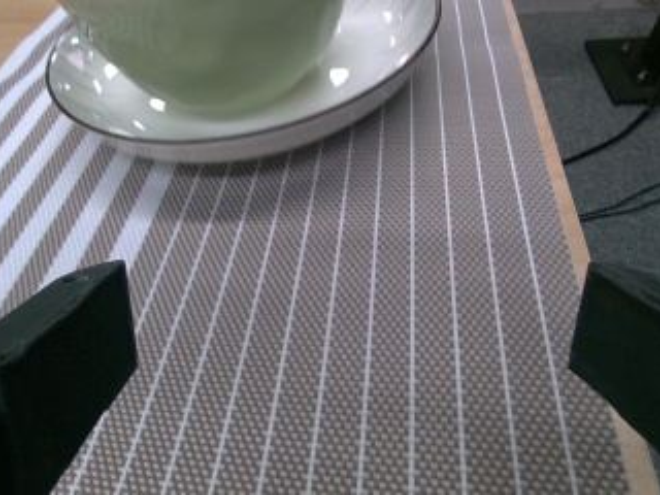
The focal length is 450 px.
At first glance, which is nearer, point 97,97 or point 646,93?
point 97,97

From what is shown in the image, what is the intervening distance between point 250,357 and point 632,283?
0.101 metres

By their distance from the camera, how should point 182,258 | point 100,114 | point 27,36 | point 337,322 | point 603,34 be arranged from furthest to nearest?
point 603,34 → point 27,36 → point 100,114 → point 182,258 → point 337,322

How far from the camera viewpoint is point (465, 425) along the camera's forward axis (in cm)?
12.0

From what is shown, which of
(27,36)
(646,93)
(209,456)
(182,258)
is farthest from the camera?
(646,93)

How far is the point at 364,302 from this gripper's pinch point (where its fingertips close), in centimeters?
3.5

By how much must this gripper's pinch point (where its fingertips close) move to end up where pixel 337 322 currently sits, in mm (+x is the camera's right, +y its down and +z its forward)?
(-3, 17, 29)

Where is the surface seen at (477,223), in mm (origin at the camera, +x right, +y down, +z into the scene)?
(52, -8, 160)

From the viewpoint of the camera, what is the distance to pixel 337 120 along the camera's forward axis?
0.163 m

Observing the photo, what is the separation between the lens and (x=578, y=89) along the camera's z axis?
48.84 inches

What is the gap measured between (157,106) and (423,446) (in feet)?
0.625

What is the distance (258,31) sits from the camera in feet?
0.495

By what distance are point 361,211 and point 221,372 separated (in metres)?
0.076

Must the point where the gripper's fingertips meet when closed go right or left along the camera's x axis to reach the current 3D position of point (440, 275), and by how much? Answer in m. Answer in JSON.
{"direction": "right", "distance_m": 0.031}

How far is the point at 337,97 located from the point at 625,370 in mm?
166

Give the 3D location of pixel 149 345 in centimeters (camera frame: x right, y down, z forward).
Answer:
(-5.9, 3.2, 14.3)

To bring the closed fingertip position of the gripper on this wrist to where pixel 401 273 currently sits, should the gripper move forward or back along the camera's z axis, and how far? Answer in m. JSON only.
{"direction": "forward", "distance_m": 0.038}

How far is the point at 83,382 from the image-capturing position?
2.78 inches

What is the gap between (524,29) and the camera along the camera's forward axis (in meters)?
1.448

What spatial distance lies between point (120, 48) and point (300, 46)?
0.064 m

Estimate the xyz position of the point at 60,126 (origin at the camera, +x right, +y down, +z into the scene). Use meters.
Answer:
(-0.139, -0.062, 0.225)

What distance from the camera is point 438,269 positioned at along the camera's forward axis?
5.92 inches

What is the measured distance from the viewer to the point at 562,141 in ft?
3.706

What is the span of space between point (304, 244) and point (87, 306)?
0.096m

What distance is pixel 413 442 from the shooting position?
0.389ft

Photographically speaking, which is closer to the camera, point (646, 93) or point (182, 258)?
point (182, 258)

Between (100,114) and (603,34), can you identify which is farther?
(603,34)
